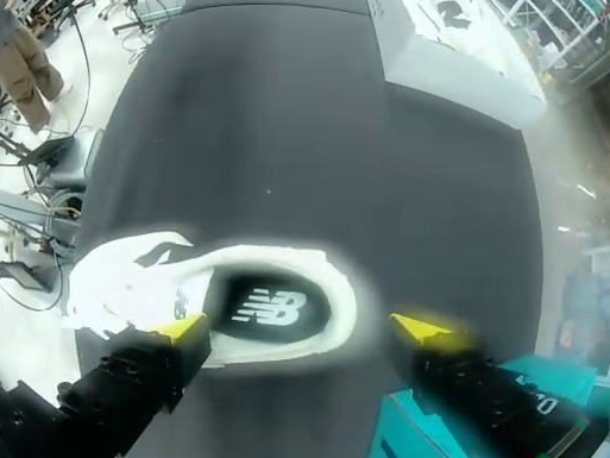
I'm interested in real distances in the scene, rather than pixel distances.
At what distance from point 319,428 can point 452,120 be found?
0.44 metres

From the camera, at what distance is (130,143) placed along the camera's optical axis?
0.26 m

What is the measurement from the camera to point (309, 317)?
19.0 cm

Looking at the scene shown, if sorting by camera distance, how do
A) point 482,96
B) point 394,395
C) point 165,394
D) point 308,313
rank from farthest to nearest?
point 482,96, point 394,395, point 308,313, point 165,394

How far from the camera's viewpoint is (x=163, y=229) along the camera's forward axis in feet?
0.79

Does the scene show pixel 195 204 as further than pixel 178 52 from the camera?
No

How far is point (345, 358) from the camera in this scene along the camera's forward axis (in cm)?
23.5

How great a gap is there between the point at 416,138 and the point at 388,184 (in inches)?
3.29

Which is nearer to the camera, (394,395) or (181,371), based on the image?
(181,371)

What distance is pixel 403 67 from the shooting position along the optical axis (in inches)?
10.33

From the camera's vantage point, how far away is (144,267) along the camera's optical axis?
0.17 metres

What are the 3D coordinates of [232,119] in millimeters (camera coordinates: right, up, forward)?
(-86, 129, 269)

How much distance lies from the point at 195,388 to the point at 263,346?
13.7 cm

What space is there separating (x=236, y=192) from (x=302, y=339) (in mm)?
161

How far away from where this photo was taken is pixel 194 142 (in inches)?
10.27

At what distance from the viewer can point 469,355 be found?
0.06m

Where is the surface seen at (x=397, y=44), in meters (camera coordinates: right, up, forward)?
(0.122, 0.239, 0.245)

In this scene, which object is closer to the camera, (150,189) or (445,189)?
(150,189)

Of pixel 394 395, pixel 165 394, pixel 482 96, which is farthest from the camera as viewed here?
pixel 482 96

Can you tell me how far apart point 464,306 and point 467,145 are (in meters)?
0.22

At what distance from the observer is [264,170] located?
26.1cm

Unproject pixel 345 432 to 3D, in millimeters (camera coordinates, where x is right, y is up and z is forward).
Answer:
(48, -236, 218)

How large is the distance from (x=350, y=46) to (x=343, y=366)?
429 mm
